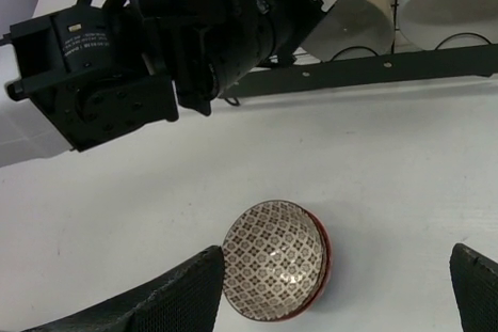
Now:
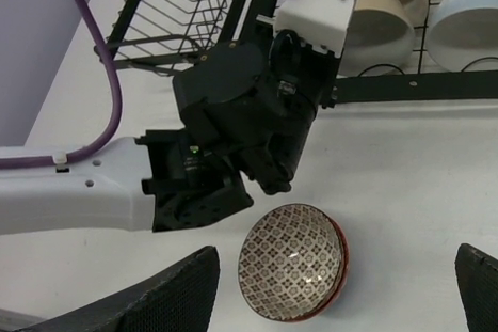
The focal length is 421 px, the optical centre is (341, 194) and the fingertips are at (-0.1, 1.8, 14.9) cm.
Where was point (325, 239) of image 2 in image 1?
[306, 234]
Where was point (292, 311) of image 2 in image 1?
[277, 310]
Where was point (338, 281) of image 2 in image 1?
[322, 276]
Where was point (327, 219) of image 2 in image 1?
[307, 214]
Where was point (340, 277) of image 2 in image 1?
[324, 272]
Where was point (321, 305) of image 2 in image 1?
[306, 302]
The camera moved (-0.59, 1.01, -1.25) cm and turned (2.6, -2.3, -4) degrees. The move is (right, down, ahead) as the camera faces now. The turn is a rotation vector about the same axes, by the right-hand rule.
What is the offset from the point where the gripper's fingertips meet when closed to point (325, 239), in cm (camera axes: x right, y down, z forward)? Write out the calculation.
Match in image 1: (306, 234)
Lens distortion: small
With the camera's turn undone = (306, 234) rotated by (-2.6, 2.3, 4) degrees = (319, 251)
Disparity in y = 251 - 239 = 12 px
Pixels from centre = 251 - 194 = 57 px
Depth = (focal length * move down - pixels from centre * move ahead) / disparity = (421 * 1.01 - 57 * (-1.25)) / 12 = (425.21 - (-71.25)) / 12 = 496.46 / 12 = 41.4 cm
Right of the camera = (x - centre x) * depth / focal length = (325 - 341) * 41.4 / 421 = -1.6 cm
Down from the camera = (y - centre y) * depth / focal length = (239 - 194) * 41.4 / 421 = 4.4 cm
Offset = (right, down, depth) - fingertips = (-1.6, 4.4, 41.4) - (-0.1, 1.8, 14.9) = (-1.5, 2.6, 26.5) cm
Between the fingers? no
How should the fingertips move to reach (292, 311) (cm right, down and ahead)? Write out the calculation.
Match in image 1: (277, 310)
Lens distortion: small
With the camera's turn undone = (277, 310) rotated by (-2.6, 2.3, 4) degrees = (285, 326)
Disparity in y = 326 - 311 = 15 px
Pixels from centre = 326 - 194 = 132 px
Depth = (focal length * move down - pixels from centre * move ahead) / disparity = (421 * 1.01 - 132 * (-1.25)) / 15 = (425.21 - (-165)) / 15 = 590.21 / 15 = 39.3 cm
Right of the camera = (x - centre x) * depth / focal length = (292 - 341) * 39.3 / 421 = -4.6 cm
Down from the camera = (y - centre y) * depth / focal length = (311 - 194) * 39.3 / 421 = 10.9 cm
Offset = (right, down, depth) - fingertips = (-4.6, 10.9, 39.3) - (-0.1, 1.8, 14.9) = (-4.5, 9.1, 24.4) cm
Between the fingers? no
